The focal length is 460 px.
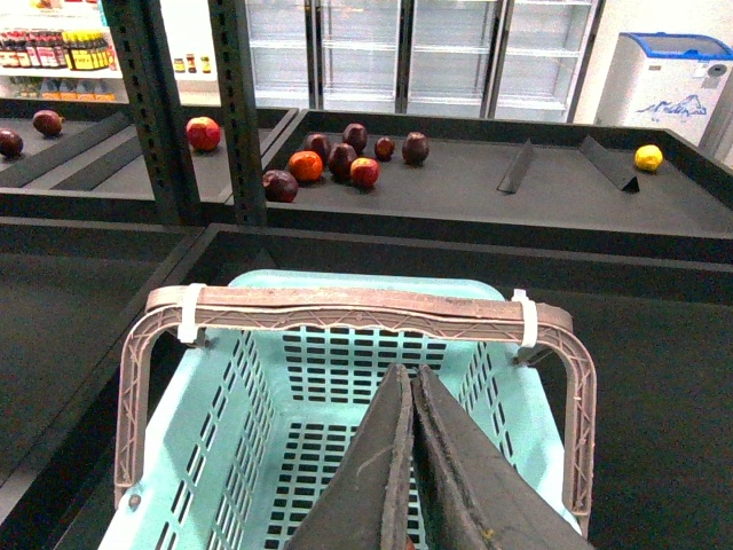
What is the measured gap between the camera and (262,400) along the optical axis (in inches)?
20.41

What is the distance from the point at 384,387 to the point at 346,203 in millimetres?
1046

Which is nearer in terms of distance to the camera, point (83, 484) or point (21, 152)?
point (83, 484)

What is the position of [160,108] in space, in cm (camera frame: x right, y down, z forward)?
(-34.2, -28.6, 75.5)

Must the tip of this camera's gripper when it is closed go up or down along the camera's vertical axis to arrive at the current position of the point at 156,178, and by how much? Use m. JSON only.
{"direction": "up", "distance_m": 0.203}

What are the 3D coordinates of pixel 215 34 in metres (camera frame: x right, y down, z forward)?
(-0.220, -0.358, 0.662)

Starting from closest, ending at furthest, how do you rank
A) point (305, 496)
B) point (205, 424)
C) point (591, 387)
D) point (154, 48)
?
point (591, 387)
point (205, 424)
point (305, 496)
point (154, 48)

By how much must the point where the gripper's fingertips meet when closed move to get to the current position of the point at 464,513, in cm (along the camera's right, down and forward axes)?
(0.5, 1.1, -3.9)

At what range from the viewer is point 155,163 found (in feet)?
2.602

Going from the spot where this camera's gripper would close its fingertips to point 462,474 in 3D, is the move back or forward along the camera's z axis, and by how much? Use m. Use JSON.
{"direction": "back", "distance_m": 0.035}

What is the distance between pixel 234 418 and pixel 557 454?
286mm

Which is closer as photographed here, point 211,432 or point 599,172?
point 211,432

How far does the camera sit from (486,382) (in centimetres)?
44.1

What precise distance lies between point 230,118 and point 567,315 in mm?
635

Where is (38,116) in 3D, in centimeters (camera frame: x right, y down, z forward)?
(-104.4, -52.2, 144.2)

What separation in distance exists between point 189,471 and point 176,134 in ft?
2.113

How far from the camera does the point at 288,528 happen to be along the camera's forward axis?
457 millimetres

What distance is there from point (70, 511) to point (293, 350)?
277 millimetres

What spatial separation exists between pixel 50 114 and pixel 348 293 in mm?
1651

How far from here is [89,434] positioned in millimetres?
499

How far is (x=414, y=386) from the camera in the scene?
0.089 metres

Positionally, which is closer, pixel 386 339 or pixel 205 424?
pixel 205 424

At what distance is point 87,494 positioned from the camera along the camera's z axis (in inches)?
18.90

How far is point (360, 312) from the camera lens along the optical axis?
27.0 cm

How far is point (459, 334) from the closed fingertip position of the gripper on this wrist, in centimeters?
17.4

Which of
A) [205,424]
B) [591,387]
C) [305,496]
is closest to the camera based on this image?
[591,387]

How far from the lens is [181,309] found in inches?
10.81
